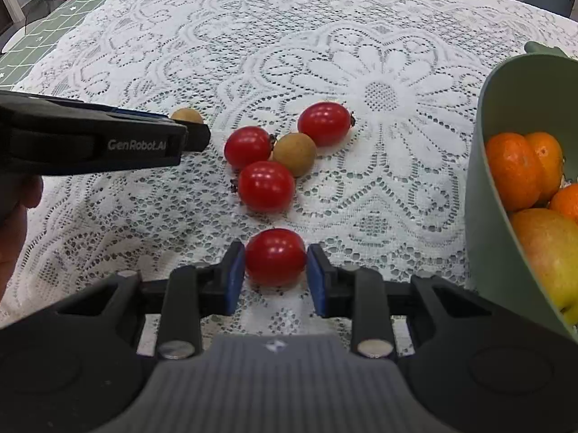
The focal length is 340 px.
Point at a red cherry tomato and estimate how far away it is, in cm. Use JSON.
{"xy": [275, 251], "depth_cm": 14.3}
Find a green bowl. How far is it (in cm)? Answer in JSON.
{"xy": [561, 96], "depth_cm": 16.1}
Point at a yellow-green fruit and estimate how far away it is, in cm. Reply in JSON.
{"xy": [553, 243], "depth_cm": 10.7}
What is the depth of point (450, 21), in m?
0.327
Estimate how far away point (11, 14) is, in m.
1.778
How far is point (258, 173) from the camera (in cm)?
18.7
